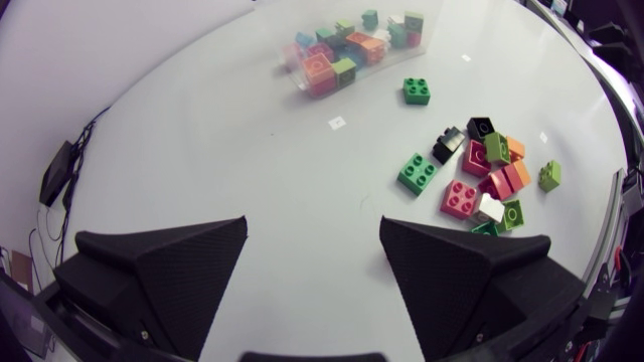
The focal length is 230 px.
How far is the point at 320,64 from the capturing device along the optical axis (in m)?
0.25

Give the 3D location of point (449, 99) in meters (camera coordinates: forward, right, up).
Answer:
(0.274, 0.195, 0.093)

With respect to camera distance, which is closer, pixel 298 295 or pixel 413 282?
pixel 413 282

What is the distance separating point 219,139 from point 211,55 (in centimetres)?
24.8

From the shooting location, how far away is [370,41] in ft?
0.82

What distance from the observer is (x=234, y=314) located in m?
0.20

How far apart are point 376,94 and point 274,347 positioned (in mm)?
334

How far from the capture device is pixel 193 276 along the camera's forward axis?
2.51 inches

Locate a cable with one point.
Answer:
(78,151)

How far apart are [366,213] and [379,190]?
2.9 centimetres

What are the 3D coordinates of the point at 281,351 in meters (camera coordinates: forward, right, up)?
(0.174, -0.032, -0.192)

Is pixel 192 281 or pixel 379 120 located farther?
pixel 379 120

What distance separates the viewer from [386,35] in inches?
10.00

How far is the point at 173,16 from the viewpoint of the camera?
0.40 meters

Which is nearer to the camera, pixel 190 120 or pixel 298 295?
pixel 298 295

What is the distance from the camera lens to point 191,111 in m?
0.35

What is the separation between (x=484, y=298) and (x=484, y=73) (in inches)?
15.85

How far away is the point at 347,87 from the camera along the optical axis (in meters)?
0.31
